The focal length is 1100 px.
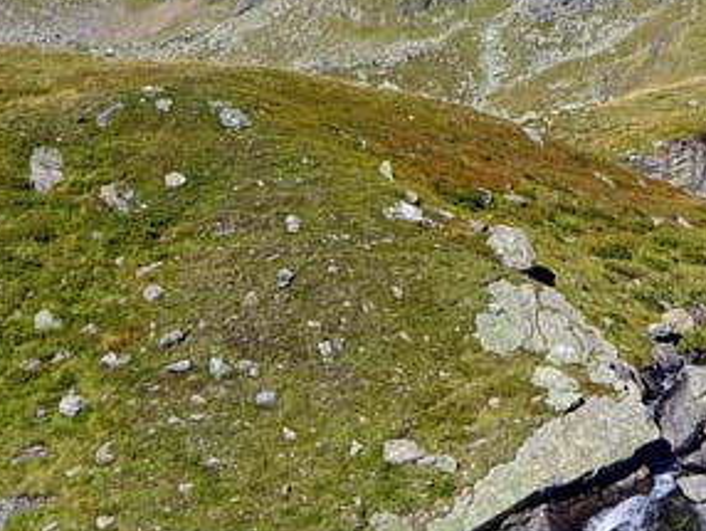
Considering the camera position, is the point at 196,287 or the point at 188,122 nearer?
the point at 196,287

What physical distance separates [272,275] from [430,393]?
345 inches

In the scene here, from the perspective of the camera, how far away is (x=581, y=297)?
4506cm

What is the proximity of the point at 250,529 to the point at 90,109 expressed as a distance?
93.0 ft

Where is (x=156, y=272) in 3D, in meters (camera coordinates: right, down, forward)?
(-7.71, 0.28, 44.14)

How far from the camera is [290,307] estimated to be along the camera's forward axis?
41.8 metres

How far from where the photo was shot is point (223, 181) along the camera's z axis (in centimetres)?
4947

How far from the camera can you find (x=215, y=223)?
46.7m

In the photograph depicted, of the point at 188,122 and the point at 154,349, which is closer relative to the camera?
the point at 154,349

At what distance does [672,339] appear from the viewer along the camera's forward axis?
44.2 meters

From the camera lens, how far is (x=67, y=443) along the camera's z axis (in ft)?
122

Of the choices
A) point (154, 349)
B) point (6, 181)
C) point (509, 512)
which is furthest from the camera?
point (6, 181)

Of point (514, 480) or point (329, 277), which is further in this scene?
point (329, 277)

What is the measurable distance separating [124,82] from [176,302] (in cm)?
1946

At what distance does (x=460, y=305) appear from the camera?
42.0m

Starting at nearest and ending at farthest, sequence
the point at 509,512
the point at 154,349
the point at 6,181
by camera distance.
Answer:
the point at 509,512
the point at 154,349
the point at 6,181

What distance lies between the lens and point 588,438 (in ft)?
117

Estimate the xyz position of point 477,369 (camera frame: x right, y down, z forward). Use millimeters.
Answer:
(4458, 3685, 39022)

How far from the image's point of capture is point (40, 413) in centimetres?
3868

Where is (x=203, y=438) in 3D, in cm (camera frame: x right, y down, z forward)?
(-488, 569, 3688)

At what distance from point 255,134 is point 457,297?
15950 millimetres

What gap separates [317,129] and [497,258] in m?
15.3

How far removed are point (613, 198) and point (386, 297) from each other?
74.8 ft
